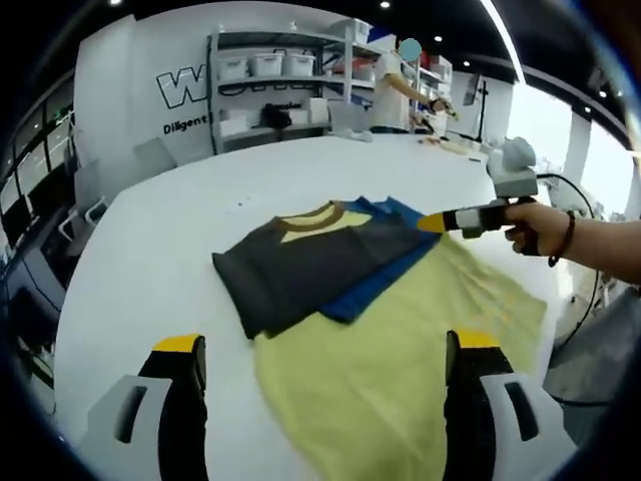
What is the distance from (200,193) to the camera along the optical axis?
18.89 inches

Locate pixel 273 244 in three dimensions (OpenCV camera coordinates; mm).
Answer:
(-76, 6, 308)

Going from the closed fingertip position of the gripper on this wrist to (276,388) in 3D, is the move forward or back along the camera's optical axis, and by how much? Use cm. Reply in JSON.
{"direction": "forward", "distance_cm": 2.5}

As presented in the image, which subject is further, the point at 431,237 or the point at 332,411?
the point at 431,237

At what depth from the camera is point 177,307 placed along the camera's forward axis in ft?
0.686

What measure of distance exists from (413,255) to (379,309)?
112 millimetres

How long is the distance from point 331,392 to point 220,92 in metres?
2.723

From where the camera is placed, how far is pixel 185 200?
449 millimetres

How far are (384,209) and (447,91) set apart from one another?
17.029 ft

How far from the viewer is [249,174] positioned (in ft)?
1.872

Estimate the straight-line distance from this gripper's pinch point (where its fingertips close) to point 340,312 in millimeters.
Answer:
96

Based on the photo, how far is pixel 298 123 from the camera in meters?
2.083

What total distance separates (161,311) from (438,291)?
356 mm

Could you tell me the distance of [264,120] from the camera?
6.460 feet

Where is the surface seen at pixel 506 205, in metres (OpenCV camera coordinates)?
(0.212, -0.040, 0.180)

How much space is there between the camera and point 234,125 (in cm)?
163.9

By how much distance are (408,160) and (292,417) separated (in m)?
0.834

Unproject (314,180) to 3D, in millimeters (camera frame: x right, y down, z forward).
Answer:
(-27, -150, 524)

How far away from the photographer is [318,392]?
0.488ft

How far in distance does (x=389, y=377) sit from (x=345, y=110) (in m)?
2.514

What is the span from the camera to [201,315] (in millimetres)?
206

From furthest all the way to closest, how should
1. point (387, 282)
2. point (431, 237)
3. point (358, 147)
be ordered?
1. point (358, 147)
2. point (431, 237)
3. point (387, 282)

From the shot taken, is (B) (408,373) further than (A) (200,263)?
No

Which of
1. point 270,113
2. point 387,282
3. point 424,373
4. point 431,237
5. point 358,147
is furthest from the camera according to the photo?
point 270,113

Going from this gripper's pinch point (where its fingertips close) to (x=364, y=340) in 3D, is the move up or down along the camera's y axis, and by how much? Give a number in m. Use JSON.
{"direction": "down", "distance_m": 0.049}

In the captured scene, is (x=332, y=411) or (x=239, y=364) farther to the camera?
(x=239, y=364)

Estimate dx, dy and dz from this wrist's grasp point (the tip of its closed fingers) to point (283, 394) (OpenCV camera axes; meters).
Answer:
(-0.033, 0.082, 0.021)
